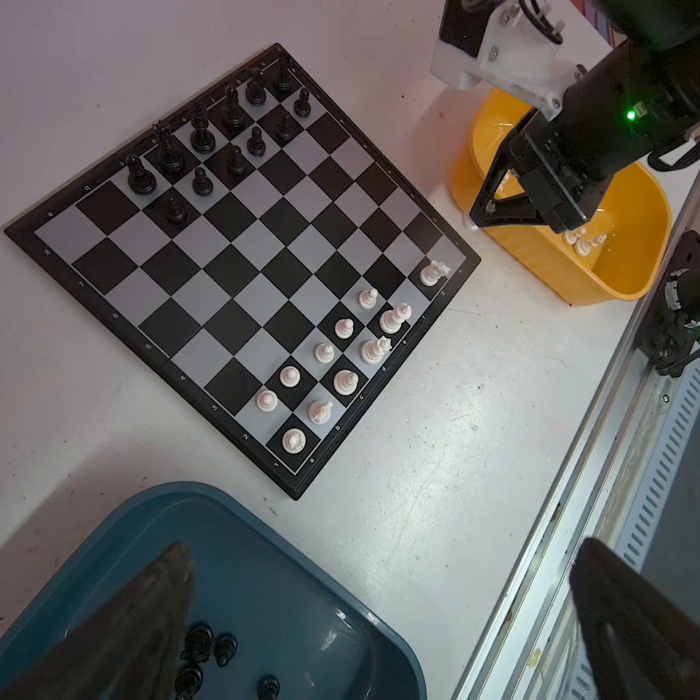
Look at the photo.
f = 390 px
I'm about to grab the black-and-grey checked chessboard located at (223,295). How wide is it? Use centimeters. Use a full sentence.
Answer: From the image, the width of the black-and-grey checked chessboard located at (223,295) is estimated at 28.4 centimeters.
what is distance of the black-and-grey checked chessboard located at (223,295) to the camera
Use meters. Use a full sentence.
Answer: The distance between the lens and the black-and-grey checked chessboard located at (223,295) is 0.321 meters.
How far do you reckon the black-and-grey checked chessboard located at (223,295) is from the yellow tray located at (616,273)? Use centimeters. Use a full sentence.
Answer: As the crow flies, the black-and-grey checked chessboard located at (223,295) to the yellow tray located at (616,273) is 42.4 centimeters.
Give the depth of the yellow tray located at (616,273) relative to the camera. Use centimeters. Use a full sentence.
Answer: The camera sees the yellow tray located at (616,273) at a depth of 45.2 centimeters.
